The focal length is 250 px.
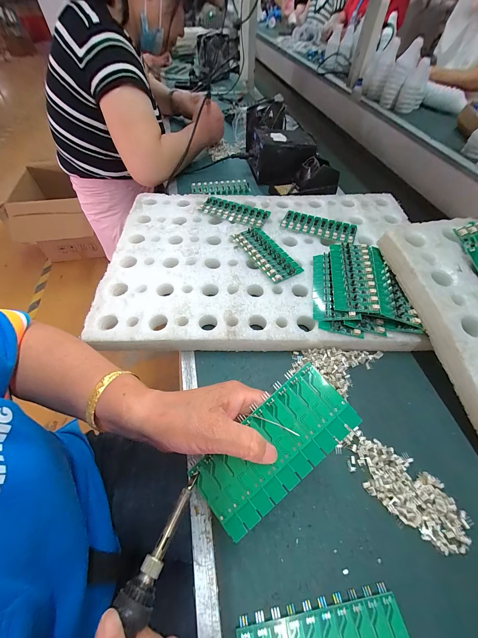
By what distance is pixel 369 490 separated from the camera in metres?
0.26

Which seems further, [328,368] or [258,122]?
[258,122]

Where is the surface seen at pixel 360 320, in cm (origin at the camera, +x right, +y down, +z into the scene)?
(16.7, 0.2, 33.7)

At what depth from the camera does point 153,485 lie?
0.34 meters

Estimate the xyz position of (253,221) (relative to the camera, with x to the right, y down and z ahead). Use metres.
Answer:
(0.028, -0.190, 0.479)

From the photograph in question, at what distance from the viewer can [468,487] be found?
0.877 ft

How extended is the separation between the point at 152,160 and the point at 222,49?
910mm

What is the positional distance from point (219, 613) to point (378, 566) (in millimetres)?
151

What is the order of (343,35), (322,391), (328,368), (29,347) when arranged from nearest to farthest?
1. (322,391)
2. (29,347)
3. (328,368)
4. (343,35)

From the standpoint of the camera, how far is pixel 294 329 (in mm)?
345

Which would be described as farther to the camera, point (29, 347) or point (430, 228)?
point (430, 228)

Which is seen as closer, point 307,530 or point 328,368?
point 307,530

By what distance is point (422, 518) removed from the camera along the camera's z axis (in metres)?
0.25

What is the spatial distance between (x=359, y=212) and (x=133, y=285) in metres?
0.46

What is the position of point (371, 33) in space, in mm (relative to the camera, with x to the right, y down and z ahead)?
(552, -1190, 1023)

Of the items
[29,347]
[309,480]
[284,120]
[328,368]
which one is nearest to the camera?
[29,347]

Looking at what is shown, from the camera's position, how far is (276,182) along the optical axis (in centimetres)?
61.9

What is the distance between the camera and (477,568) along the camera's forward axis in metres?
0.23

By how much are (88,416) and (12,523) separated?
84 mm

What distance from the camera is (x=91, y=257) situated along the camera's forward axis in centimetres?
157.8

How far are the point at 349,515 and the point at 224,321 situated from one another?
0.26 m

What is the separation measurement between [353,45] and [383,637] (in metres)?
2.11

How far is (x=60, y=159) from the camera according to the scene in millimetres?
709
